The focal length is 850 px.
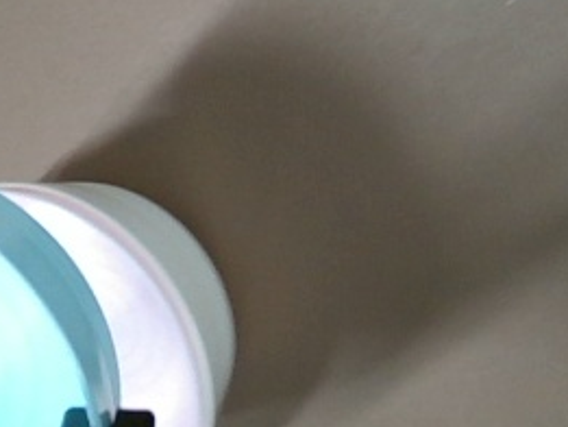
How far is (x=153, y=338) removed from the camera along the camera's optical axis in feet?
0.776

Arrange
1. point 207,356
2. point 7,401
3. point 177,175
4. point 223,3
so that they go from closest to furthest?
point 7,401, point 207,356, point 223,3, point 177,175

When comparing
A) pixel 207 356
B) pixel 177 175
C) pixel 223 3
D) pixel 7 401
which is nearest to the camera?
pixel 7 401

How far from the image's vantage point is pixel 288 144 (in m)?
0.269

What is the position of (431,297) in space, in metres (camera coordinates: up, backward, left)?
(-0.025, -0.267, -0.044)

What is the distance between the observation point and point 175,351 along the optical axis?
0.235 meters

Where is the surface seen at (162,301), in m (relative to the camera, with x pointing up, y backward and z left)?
(-0.024, -0.234, 0.034)

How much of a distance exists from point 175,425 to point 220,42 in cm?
11.8

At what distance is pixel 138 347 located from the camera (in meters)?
0.239

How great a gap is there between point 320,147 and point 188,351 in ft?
0.251

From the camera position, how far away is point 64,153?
29.7 centimetres

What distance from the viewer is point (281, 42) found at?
26.1 cm

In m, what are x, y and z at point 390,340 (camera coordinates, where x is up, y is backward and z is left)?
(-0.040, -0.276, -0.033)

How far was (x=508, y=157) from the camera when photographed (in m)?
0.248

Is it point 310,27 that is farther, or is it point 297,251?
point 297,251

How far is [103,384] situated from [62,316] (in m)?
0.016

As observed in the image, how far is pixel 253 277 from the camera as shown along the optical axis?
28.5 centimetres

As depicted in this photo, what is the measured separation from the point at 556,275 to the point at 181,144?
121 mm

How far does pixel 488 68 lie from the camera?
0.799 ft

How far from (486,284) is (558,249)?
0.075ft

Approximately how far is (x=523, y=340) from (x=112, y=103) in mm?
151
